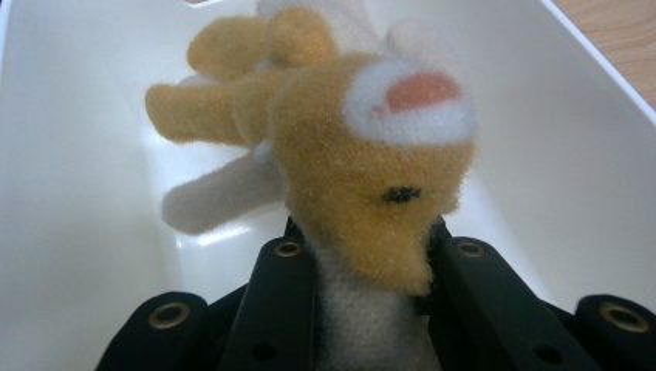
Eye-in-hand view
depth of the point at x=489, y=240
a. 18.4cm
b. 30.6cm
a.

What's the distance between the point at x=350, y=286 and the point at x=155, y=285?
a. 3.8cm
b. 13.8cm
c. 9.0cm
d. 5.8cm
b.

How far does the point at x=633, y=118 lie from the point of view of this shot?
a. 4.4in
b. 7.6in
a.

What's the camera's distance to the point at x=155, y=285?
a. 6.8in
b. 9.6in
a.

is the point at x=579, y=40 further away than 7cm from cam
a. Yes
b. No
a.

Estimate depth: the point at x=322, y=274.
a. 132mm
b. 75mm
b.

